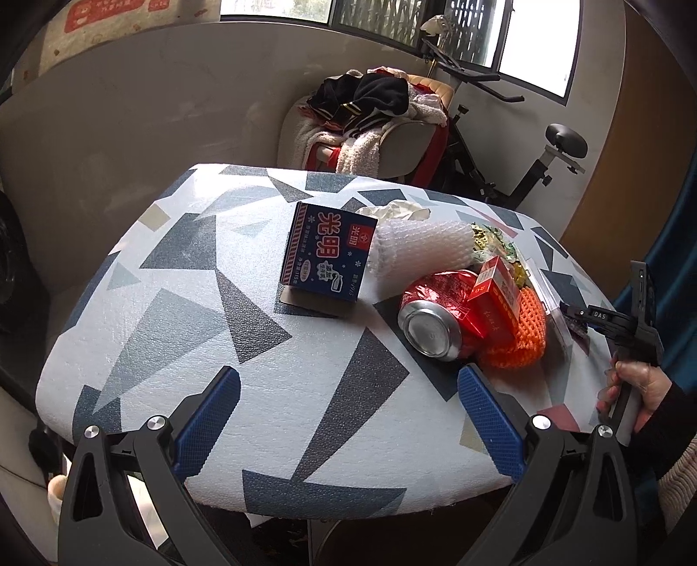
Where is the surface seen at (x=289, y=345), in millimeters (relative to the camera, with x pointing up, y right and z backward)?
(-50, -51, -235)

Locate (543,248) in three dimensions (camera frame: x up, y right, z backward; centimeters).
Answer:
(9.4, 44.9, -48.7)

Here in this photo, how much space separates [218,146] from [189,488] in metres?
1.19

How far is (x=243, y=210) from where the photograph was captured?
390 mm

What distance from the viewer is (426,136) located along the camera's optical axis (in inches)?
34.40

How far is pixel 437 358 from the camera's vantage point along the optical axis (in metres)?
0.23

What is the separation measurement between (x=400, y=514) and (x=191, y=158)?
125.0cm

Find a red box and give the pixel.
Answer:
[497,301]

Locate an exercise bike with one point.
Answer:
[566,141]

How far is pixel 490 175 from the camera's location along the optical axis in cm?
122.7

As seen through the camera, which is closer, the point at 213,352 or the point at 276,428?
the point at 276,428

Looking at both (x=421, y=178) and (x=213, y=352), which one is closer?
(x=213, y=352)

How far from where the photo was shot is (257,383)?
0.20 meters

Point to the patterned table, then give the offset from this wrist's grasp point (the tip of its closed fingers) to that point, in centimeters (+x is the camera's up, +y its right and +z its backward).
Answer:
[262, 348], offset (-1.8, -7.5, -9.7)

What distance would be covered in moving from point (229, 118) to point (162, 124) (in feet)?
0.96

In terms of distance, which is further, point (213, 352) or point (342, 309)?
point (342, 309)

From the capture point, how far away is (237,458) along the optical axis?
0.509 ft

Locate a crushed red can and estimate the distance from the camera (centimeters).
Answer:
(431, 318), 21.7 centimeters

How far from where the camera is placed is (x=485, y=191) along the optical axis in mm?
929

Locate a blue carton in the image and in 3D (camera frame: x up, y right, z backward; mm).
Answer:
(325,257), at (30, -20, -253)

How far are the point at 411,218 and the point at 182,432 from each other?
1.014ft

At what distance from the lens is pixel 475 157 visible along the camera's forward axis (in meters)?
1.26
